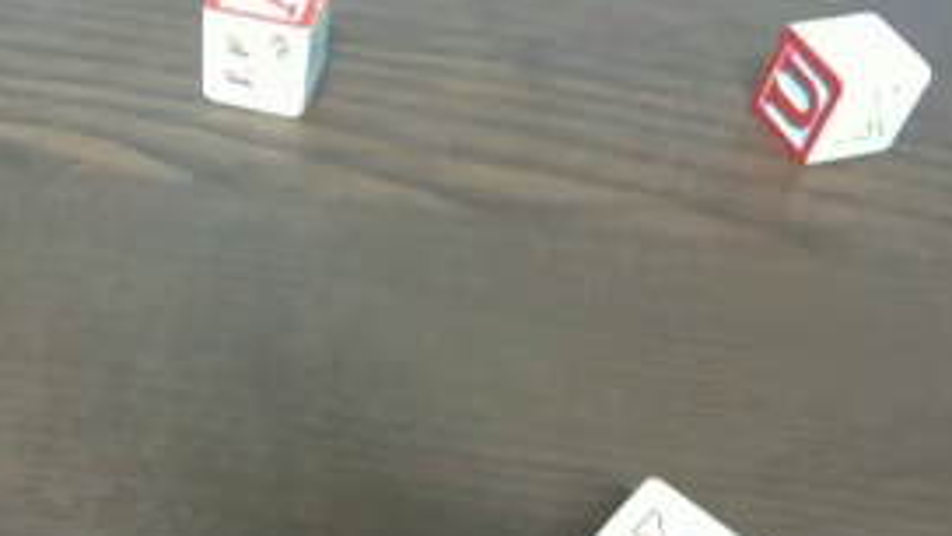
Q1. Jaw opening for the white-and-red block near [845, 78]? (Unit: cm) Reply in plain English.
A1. My estimate is 4.3 centimetres.

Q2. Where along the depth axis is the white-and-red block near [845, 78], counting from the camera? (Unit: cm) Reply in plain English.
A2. Around 31.0 centimetres.

